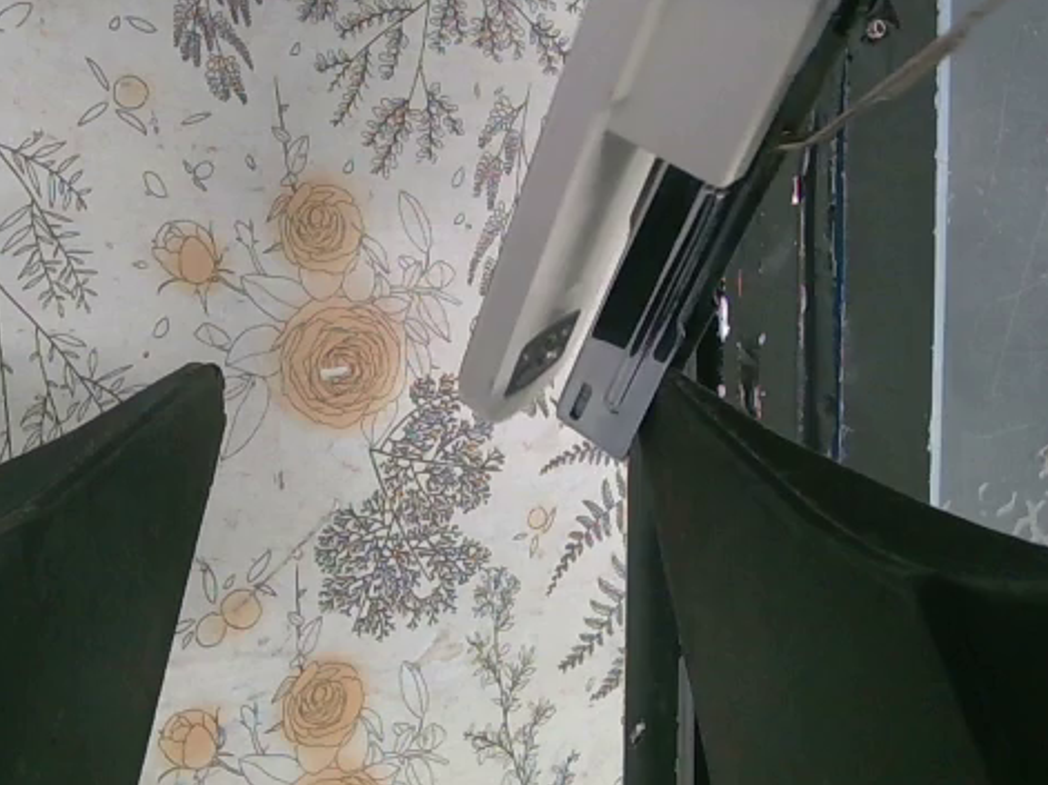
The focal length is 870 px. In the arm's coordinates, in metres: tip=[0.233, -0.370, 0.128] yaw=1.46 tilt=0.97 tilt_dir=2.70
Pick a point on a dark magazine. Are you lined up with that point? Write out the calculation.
Dark magazine: pixel (641, 316)
Spot straight below the gripper: (423, 380)
Error right in the picture ≈ 0.025 m
Error up in the picture ≈ 0.012 m
Picture right, in the arm's axes = (cos(yaw), sin(yaw)) = (cos(1.46), sin(1.46)) = (0.111, 0.994)
Picture up, in the arm's axes = (-sin(yaw), cos(yaw)) = (-0.994, 0.111)
Move = error right × picture right + error up × picture up = 0.025 × (0.111, 0.994) + 0.012 × (-0.994, 0.111) = (-0.009, 0.026) m
Target = tip + move = (0.233, -0.370) + (-0.009, 0.026) = (0.224, -0.344) m
Distance to move = √((-0.009)² + 0.026²) = 0.028 m
Lined up (within 0.02 m)? 0.028 ≥ 0.02, so no
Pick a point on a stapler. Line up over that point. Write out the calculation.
Stapler: pixel (686, 61)
Spot straight below the gripper: (423, 380)
Error right in the picture ≈ 0.012 m
Error up in the picture ≈ 0.045 m
Picture right, in the arm's axes = (cos(yaw), sin(yaw)) = (cos(1.46), sin(1.46)) = (0.111, 0.994)
Picture up, in the arm's axes = (-sin(yaw), cos(yaw)) = (-0.994, 0.111)
Move = error right × picture right + error up × picture up = 0.012 × (0.111, 0.994) + 0.045 × (-0.994, 0.111) = (-0.043, 0.017) m
Target = tip + move = (0.233, -0.370) + (-0.043, 0.017) = (0.190, -0.353) m
Distance to move = √((-0.043)² + 0.017²) = 0.046 m
Lined up to begin with (within 0.02 m)? 0.046 ≥ 0.02, so no
